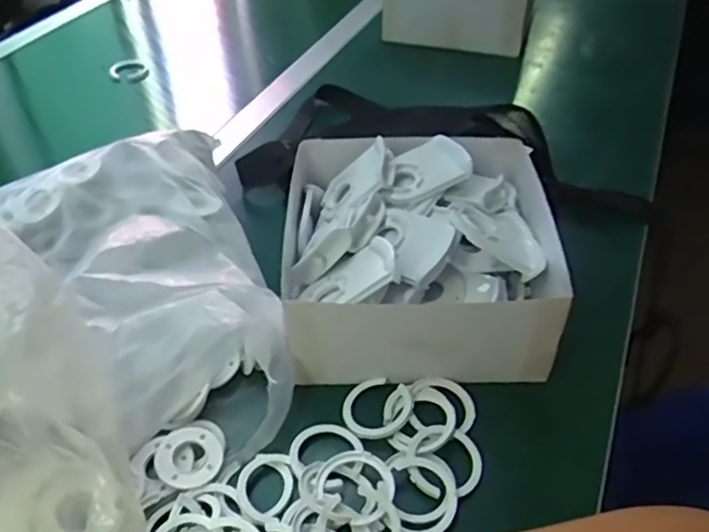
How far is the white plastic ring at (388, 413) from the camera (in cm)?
46.7
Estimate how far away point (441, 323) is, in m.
0.485
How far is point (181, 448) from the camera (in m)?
0.430
